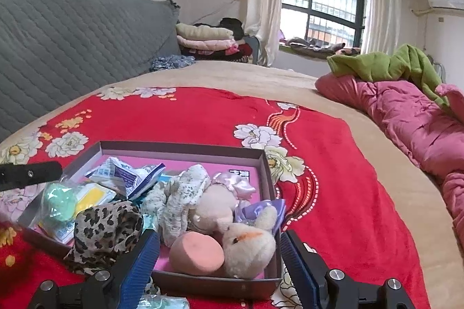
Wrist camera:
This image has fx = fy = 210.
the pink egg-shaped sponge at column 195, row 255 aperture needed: 4.3 centimetres
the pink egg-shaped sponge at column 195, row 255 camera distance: 15.1 centimetres
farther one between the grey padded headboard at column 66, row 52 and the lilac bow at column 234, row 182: the grey padded headboard
